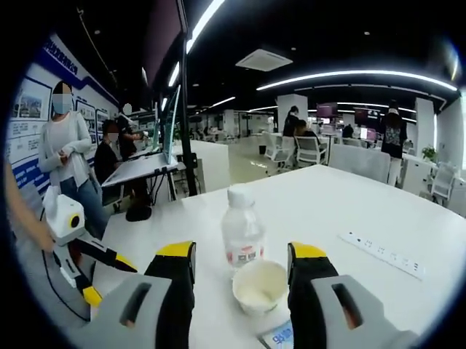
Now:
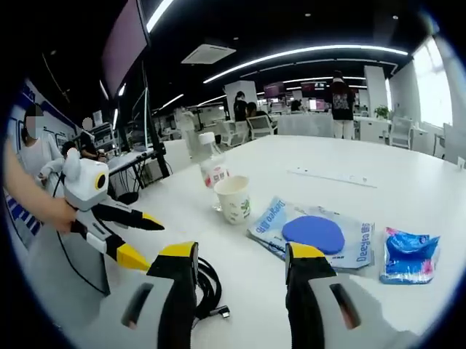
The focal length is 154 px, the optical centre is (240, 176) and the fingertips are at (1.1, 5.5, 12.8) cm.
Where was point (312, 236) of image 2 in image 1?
out of view
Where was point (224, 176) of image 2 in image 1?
[255, 256]
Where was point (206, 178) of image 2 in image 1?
[228, 252]
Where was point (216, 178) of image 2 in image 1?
[242, 258]
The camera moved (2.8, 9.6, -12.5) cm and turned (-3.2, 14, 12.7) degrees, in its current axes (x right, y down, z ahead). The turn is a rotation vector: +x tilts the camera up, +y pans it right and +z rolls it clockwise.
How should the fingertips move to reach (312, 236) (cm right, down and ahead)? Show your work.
In image 1: out of view, so can't triangulate
Estimated depth ≈ 21.6 cm
Right of the camera ≈ 11.7 cm
Down from the camera ≈ 9.7 cm
From the fingertips = (right, down, depth) − fingertips = (11.7, 9.7, 21.6) − (1.1, 5.5, 12.8) = (10.6, 4.2, 8.8) cm
Is that point where the fingertips would close? no
